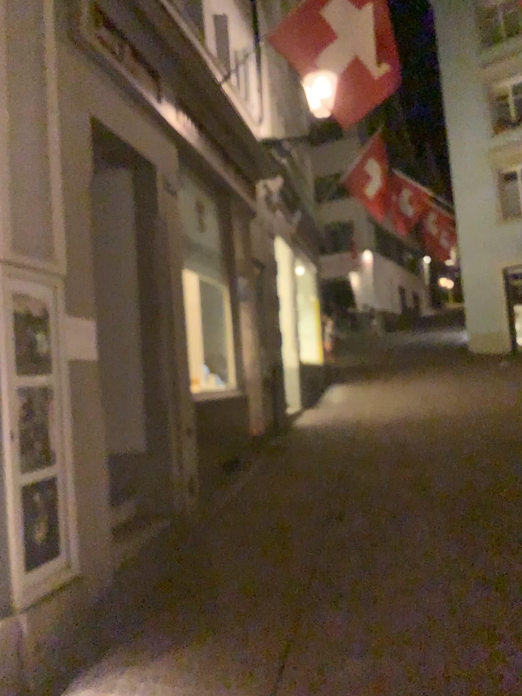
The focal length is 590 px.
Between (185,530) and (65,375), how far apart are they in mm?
2024

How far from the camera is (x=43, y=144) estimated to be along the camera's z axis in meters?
3.14

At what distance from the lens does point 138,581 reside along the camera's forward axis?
374cm

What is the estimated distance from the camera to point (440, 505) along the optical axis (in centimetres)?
474

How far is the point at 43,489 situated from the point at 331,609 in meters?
1.69

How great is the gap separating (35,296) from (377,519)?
3.10 meters

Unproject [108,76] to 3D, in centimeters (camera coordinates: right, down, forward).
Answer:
(-116, -202, 452)

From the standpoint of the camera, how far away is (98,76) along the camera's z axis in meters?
4.28

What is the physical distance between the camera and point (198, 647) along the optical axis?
298 centimetres

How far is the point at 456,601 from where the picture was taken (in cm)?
324

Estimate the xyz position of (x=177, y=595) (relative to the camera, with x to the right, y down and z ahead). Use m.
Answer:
(-0.50, 1.54, 3.56)

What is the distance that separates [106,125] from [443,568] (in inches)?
154

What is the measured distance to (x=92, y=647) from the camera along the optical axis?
3014mm

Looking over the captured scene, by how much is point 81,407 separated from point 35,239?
100 cm

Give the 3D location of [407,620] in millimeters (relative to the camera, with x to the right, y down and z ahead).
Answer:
(774, 1461, 3088)

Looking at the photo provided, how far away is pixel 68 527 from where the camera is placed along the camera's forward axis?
3.13 metres

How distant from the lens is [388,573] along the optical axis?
3.65 meters

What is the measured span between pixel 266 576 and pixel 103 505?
1.14 metres
